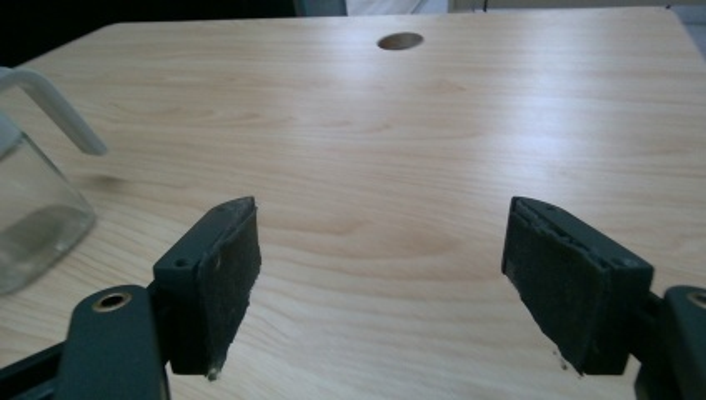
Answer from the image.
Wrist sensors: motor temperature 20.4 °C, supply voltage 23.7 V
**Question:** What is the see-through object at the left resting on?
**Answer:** A light wooden table

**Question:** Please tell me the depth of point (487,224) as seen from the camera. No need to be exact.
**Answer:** 0.19m.

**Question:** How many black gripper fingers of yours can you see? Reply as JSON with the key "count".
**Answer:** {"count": 2}

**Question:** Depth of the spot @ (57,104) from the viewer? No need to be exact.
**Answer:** 0.24m.

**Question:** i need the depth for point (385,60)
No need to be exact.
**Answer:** 0.35m.

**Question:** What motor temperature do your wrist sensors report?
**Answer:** My motor temperature reads 20.4 °C.

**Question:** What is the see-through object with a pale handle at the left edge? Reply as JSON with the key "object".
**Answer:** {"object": "jug"}

